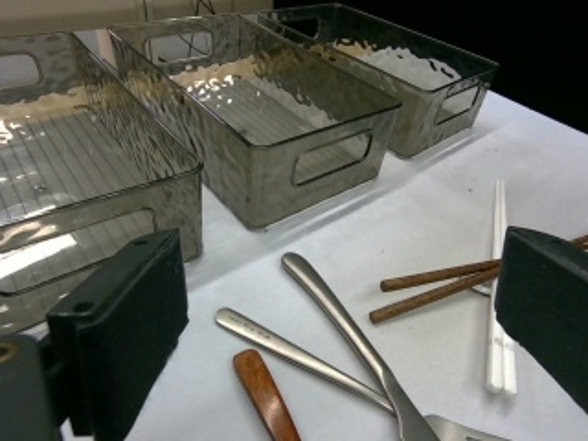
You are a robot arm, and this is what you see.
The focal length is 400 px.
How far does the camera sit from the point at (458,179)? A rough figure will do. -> Around 40 cm.
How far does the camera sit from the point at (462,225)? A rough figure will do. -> Around 34 cm.
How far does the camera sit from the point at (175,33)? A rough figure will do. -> Around 44 cm.
